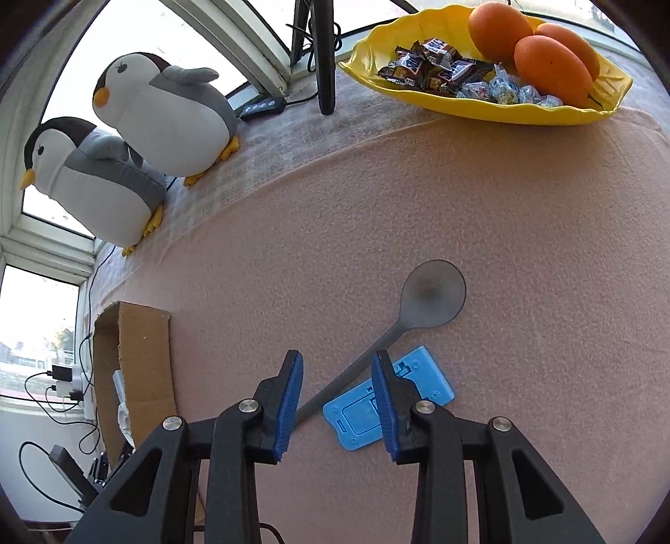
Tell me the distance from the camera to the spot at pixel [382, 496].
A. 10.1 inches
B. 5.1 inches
B
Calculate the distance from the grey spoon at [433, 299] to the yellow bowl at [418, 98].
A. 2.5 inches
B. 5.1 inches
B
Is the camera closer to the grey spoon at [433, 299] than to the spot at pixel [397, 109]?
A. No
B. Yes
B
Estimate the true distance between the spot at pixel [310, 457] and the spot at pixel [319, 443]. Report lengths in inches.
0.6 inches
